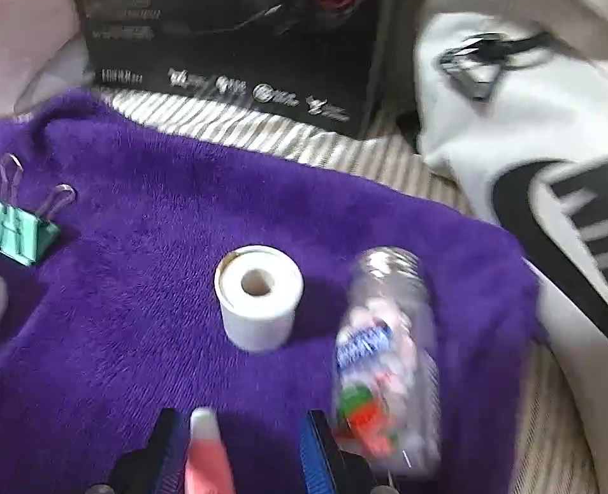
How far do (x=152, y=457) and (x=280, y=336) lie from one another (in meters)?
0.070

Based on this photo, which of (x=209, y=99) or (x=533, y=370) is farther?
(x=209, y=99)

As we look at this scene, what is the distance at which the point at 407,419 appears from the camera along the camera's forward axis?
103 millimetres

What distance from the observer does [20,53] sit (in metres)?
0.211

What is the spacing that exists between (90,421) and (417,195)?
0.657 ft

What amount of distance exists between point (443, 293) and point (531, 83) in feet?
0.344

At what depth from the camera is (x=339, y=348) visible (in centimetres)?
12.4

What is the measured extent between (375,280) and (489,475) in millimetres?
78

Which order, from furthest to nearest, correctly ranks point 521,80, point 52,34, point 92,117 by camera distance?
point 52,34, point 92,117, point 521,80

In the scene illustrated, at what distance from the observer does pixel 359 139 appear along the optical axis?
246 mm

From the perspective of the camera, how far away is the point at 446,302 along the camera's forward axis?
6.17 inches

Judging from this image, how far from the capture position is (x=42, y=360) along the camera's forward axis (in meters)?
0.133

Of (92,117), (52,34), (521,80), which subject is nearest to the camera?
(521,80)

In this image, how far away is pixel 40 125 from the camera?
18.0cm

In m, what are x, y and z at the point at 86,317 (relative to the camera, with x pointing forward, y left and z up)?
(0.148, 0.093, -0.028)

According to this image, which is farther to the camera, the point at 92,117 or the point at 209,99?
the point at 209,99

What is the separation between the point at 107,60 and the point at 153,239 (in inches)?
6.88

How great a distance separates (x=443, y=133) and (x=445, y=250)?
0.245 ft

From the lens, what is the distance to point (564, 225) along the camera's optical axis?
0.433ft

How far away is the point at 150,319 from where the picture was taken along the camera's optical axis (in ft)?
0.495

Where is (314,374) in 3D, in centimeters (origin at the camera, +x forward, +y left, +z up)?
(14.4, -0.5, -4.8)

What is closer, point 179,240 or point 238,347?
point 238,347

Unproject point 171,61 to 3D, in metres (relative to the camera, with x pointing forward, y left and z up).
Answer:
(0.237, 0.083, 0.131)
